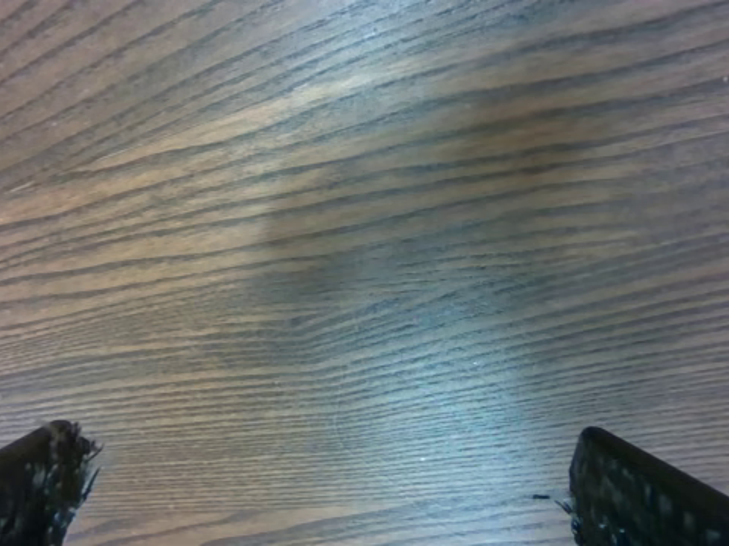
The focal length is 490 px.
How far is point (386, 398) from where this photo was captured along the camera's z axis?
0.603 ft

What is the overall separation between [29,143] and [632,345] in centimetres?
21.5

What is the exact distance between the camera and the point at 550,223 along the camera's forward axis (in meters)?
0.149

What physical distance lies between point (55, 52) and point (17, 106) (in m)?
0.026

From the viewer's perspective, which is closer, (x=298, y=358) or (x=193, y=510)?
(x=298, y=358)

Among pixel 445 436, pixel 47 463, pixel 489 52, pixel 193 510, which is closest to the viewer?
pixel 47 463

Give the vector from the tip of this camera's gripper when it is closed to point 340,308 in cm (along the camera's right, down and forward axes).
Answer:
(-0.3, -2.2, 7.7)

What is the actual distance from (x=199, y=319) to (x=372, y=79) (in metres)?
0.107

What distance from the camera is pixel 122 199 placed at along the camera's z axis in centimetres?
16.9

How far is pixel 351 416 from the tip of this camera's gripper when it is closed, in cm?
9.7

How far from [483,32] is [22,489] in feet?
0.465

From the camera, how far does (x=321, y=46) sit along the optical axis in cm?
14.0

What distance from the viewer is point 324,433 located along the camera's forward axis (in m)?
0.196

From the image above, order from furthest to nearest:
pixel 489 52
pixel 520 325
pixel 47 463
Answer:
pixel 520 325 → pixel 489 52 → pixel 47 463

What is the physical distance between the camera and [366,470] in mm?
200

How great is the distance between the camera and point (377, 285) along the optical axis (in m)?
0.167

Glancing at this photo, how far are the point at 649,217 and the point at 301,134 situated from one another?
10.4 cm

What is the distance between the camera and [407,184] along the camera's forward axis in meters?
0.151

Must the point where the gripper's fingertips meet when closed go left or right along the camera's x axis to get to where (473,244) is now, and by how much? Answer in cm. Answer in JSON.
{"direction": "right", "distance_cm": 3.9}

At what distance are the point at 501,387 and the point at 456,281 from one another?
4.3 cm

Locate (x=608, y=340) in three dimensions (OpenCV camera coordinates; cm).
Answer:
(7.7, 2.1, 16.1)

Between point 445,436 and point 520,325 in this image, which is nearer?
point 520,325

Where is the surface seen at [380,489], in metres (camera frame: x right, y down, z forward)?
(0.006, 0.089, 0.202)

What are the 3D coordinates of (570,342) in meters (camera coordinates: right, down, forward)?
(0.066, 0.022, 0.163)

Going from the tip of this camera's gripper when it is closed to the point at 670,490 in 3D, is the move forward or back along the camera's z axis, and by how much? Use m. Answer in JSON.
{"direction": "back", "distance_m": 0.023}

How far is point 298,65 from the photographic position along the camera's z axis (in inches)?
5.62

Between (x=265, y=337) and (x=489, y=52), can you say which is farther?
(x=265, y=337)
